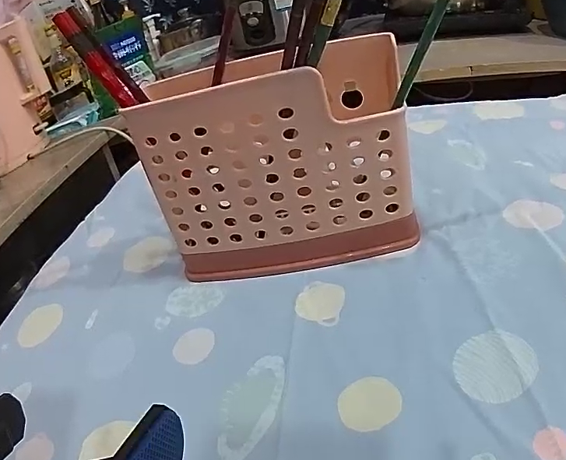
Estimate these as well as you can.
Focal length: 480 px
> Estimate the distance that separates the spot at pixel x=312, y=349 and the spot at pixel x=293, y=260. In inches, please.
3.4 in.
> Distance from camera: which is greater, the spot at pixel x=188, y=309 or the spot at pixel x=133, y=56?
The spot at pixel x=133, y=56.
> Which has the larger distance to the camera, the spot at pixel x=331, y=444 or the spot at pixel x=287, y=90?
The spot at pixel x=287, y=90.
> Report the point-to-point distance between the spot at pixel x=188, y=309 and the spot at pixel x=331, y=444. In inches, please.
6.4 in.
